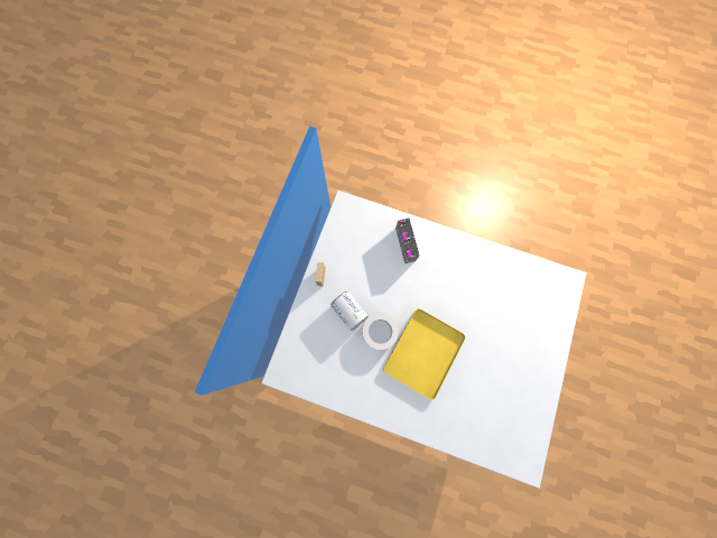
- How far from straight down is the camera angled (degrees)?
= 13
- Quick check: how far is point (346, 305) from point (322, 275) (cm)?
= 13
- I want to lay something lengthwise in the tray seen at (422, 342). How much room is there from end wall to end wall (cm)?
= 23
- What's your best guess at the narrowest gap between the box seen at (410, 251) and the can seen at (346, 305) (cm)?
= 22
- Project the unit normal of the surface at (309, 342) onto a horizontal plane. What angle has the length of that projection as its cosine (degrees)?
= 90
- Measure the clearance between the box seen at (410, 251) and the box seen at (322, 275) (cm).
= 27
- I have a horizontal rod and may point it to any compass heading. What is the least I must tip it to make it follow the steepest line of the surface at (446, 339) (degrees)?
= 0
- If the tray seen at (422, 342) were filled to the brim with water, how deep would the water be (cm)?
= 2
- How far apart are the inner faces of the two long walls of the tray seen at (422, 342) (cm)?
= 18
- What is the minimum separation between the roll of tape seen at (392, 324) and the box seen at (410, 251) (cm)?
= 19
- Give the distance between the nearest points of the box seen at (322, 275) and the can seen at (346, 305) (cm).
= 7
